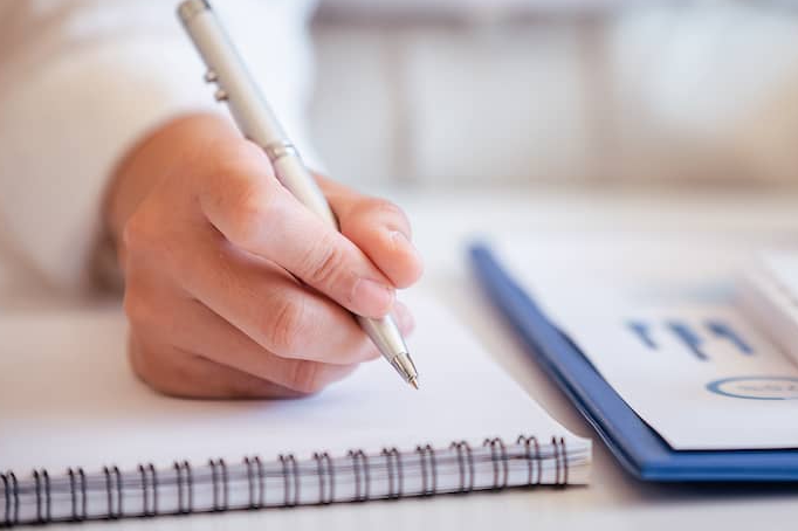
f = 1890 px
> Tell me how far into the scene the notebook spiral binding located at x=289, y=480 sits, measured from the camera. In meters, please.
It's roughly 0.485 meters from the lens.
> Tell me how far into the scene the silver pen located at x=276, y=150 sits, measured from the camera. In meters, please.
It's roughly 0.535 meters from the lens.
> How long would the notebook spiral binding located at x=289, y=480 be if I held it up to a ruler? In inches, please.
About 5.7 inches.
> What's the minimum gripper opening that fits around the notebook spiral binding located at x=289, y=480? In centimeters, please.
Around 1.3 centimeters, I'd say.
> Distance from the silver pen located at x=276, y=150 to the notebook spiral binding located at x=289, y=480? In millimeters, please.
roughly 101 millimeters
